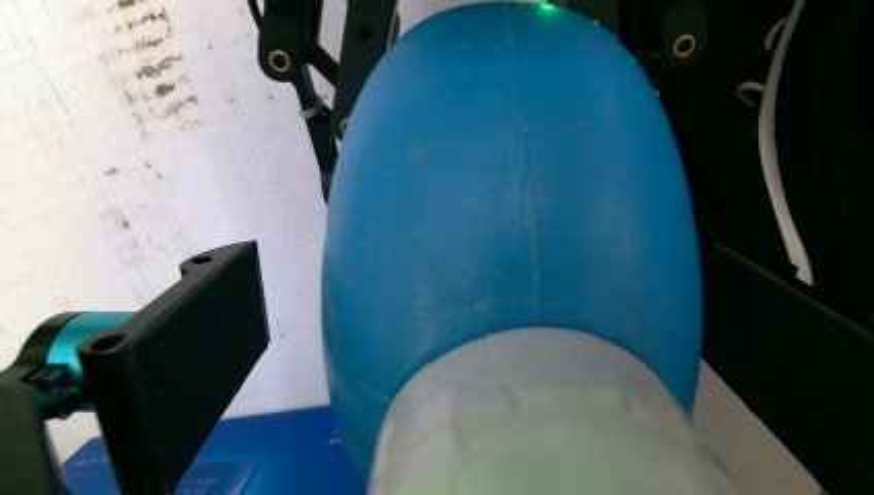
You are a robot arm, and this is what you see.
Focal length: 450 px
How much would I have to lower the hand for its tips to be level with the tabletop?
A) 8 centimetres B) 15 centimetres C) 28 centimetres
B
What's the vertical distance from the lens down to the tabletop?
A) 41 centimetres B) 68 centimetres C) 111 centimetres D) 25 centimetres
D
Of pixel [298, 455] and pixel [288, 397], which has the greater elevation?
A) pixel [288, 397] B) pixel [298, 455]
B
